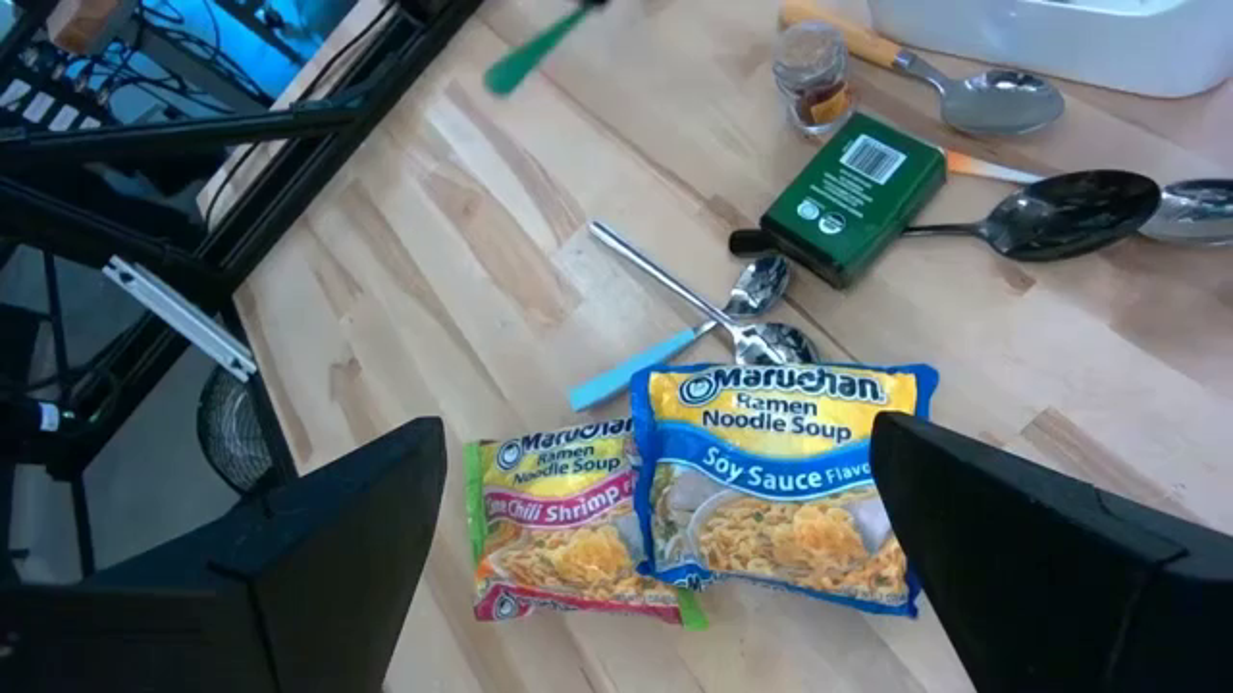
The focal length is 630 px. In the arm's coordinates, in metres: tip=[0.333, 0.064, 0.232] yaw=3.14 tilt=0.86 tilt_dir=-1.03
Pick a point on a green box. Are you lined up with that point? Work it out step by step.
Green box: pixel (871, 179)
Where the gripper would land if it went straight down: (880, 520)
Error right in the picture ≈ 0.018 m
Error up in the picture ≈ 0.171 m
Picture right, in the arm's axes = (cos(yaw), sin(yaw)) = (cos(3.14), sin(3.14)) = (-1.000, 0.002)
Picture up, in the arm's axes = (-sin(yaw), cos(yaw)) = (-0.002, -1.000)
Move = error right × picture right + error up × picture up = 0.018 × (-1.000, 0.002) + 0.171 × (-0.002, -1.000) = (-0.018, -0.171) m
Target = tip + move = (0.333, 0.064) + (-0.018, -0.171) = (0.315, -0.107) m
Length of the move = √((-0.018)² + (-0.171)²) = 0.172 m
Lined up (within 0.02 m)? 0.172 ≥ 0.02, so no
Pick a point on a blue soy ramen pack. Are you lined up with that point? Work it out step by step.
Blue soy ramen pack: pixel (756, 497)
Where the gripper would land if it went straight down: (880, 520)
Error right in the picture ≈ -0.050 m
Error up in the picture ≈ 0.011 m
Picture right, in the arm's axes = (cos(yaw), sin(yaw)) = (cos(3.14), sin(3.14)) = (-1.000, 0.002)
Picture up, in the arm's axes = (-sin(yaw), cos(yaw)) = (-0.002, -1.000)
Move = error right × picture right + error up × picture up = -0.050 × (-1.000, 0.002) + 0.011 × (-0.002, -1.000) = (0.050, -0.011) m
Target = tip + move = (0.333, 0.064) + (0.050, -0.011) = (0.383, 0.053) m
Length of the move = √(0.050² + (-0.011)²) = 0.051 m
Lined up (within 0.02 m)? 0.051 ≥ 0.02, so no
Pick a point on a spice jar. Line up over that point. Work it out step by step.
Spice jar: pixel (812, 51)
Where the gripper would land if it went straight down: (880, 520)
Error right in the picture ≈ 0.001 m
Error up in the picture ≈ 0.244 m
Picture right, in the arm's axes = (cos(yaw), sin(yaw)) = (cos(3.14), sin(3.14)) = (-1.000, 0.002)
Picture up, in the arm's axes = (-sin(yaw), cos(yaw)) = (-0.002, -1.000)
Move = error right × picture right + error up × picture up = 0.001 × (-1.000, 0.002) + 0.244 × (-0.002, -1.000) = (-0.001, -0.244) m
Target = tip + move = (0.333, 0.064) + (-0.001, -0.244) = (0.332, -0.180) m
Length of the move = √((-0.001)² + (-0.244)²) = 0.244 m
Already lined up (within 0.02 m)? 0.244 ≥ 0.02, so no
